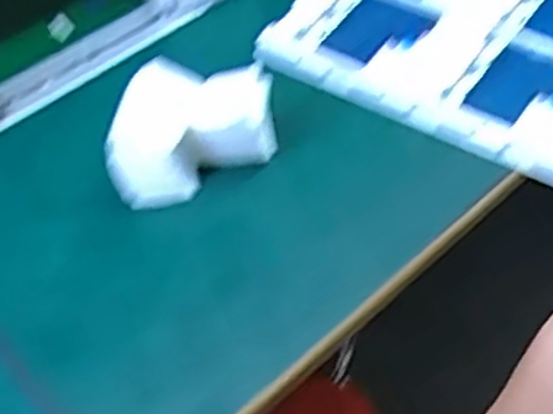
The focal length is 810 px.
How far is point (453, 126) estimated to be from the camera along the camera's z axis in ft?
1.902

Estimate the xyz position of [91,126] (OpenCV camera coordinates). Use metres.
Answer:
(-0.136, -0.060, 0.626)

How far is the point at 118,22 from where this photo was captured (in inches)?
26.54

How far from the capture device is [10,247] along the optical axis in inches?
22.47

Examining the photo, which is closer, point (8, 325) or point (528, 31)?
point (8, 325)

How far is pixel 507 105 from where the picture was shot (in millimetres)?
582

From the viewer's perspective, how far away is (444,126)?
58.1cm

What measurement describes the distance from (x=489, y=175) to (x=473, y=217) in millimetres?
34

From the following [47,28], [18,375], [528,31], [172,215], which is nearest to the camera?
[18,375]

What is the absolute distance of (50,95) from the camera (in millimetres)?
647

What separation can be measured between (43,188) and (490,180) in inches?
12.34

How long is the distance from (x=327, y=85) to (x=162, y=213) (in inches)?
6.17

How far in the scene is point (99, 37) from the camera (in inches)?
26.18

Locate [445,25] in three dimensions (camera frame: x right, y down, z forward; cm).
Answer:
(13.5, -14.5, 63.9)

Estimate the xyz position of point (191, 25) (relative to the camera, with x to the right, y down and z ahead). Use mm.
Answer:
(-68, -149, 682)

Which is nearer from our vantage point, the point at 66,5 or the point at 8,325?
the point at 8,325

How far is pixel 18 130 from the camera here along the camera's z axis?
627 millimetres

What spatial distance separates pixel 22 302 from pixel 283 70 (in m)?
0.248

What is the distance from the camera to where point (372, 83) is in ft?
1.972

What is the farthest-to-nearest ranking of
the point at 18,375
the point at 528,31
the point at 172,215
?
the point at 528,31 > the point at 172,215 > the point at 18,375

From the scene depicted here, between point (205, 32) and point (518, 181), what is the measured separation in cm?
29.5

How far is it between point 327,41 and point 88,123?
0.627 ft

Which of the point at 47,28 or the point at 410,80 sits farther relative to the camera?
the point at 47,28
